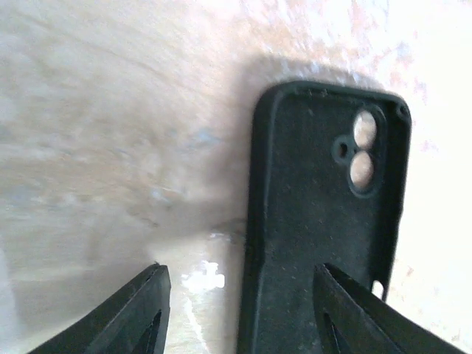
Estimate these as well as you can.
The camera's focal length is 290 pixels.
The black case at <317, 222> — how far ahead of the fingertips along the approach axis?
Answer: About 31 millimeters
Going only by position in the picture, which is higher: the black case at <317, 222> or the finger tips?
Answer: The black case at <317, 222>
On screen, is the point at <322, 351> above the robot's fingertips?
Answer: No
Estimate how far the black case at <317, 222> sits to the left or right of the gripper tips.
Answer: 32 millimeters right
